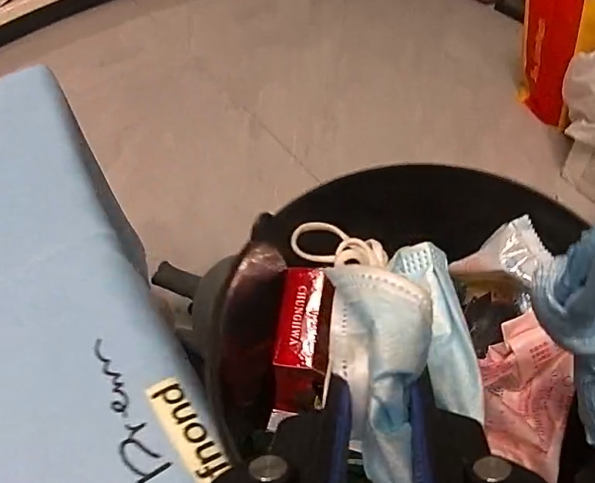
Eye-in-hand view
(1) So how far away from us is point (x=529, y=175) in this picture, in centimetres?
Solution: About 89.1 cm
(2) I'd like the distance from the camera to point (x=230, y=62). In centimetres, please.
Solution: About 117.8 cm
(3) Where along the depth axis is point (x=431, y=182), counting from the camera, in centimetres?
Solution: About 26.3 cm
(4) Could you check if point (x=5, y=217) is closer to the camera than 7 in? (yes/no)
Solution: No
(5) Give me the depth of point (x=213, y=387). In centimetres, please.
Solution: About 17.9 cm
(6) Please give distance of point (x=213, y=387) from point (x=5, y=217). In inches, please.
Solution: About 7.0 in
